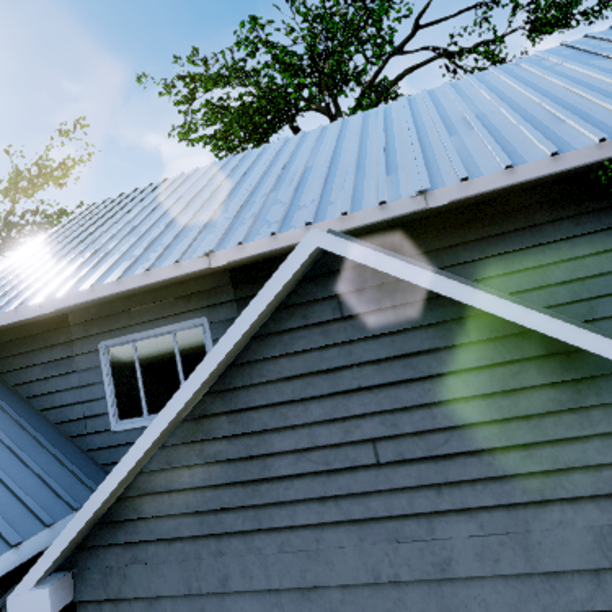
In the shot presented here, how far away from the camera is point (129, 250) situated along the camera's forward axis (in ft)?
28.7

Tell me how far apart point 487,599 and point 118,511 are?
10.1 ft

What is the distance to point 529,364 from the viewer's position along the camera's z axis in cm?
392

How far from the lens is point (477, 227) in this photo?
267 inches

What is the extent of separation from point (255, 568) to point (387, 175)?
16.8 feet

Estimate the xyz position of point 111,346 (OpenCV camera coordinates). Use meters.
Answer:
(-3.14, 0.61, 8.41)

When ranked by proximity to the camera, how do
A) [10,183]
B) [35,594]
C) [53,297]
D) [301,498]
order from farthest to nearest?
[10,183]
[53,297]
[35,594]
[301,498]

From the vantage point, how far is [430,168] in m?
7.00

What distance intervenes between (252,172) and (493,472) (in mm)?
8138

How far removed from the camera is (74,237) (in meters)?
11.0

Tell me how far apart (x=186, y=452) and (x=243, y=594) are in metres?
1.18

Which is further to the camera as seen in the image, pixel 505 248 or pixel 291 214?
pixel 291 214

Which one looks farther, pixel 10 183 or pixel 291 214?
pixel 10 183

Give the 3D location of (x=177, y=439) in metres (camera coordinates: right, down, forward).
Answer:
(-1.14, 1.13, 4.72)

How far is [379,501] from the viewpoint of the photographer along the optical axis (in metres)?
4.26

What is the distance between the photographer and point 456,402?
160 inches

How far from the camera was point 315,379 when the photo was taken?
435 cm

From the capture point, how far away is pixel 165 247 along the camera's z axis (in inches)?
315

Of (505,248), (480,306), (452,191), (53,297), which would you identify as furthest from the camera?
(53,297)

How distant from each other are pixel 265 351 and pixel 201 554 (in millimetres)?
1779

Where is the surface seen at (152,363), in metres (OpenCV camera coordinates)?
(-2.41, 0.84, 8.24)

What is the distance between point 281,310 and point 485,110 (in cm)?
617

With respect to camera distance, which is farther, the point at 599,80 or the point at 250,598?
the point at 599,80
